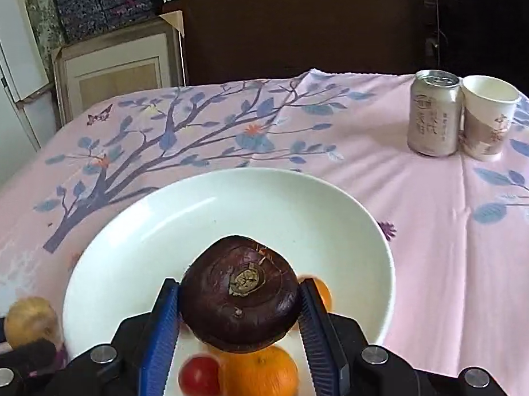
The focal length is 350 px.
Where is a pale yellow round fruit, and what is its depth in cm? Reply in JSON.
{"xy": [30, 322], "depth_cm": 17.2}
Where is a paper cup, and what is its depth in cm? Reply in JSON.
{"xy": [491, 99], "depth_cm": 28.7}
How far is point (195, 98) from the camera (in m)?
0.60
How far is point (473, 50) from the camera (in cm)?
81.9
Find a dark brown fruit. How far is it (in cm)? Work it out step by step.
Position in the image: (239, 301)
Endpoints: (199, 337), (280, 256)
Size in pixels = sqrt((280 - 199)^2 + (337 - 256)^2) = 115 px
Actual size ≈ 3.9 cm
Depth = focal length * actual size / size in pixels = 350 * 3.9 / 115 = 11.9 cm
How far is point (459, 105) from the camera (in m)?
0.32
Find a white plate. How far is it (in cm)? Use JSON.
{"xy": [322, 232], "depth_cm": 29.5}
